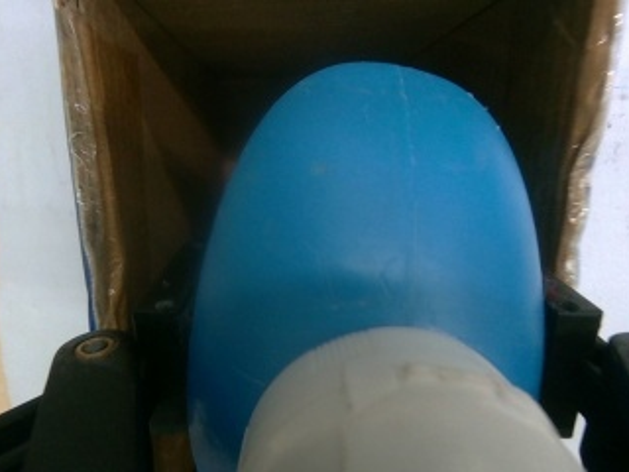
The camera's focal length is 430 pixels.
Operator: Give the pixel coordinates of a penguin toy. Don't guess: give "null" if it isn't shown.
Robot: null
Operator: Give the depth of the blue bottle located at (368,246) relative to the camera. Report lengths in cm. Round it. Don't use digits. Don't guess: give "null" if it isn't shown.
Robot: seven centimetres
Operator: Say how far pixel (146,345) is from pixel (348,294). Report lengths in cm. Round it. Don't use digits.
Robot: four centimetres
